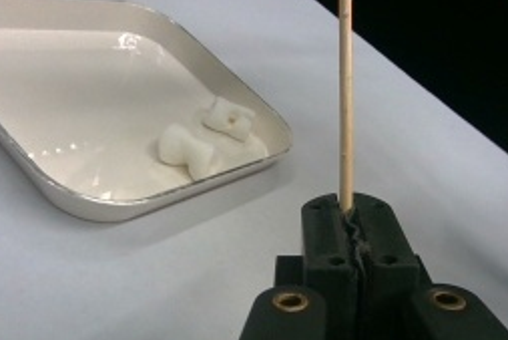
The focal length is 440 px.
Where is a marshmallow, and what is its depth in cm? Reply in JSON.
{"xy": [227, 117], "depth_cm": 25.8}
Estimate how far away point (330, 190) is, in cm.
27.9
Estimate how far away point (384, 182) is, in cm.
32.3
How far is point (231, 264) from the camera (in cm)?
19.7
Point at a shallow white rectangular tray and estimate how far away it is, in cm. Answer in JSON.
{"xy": [77, 71], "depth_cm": 23.7}
